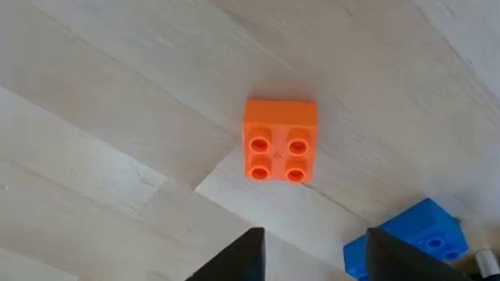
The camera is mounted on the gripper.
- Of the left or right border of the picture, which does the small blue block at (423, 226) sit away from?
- left
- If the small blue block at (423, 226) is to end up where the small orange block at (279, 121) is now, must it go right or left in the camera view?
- left
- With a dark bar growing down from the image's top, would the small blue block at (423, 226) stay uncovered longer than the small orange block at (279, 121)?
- yes
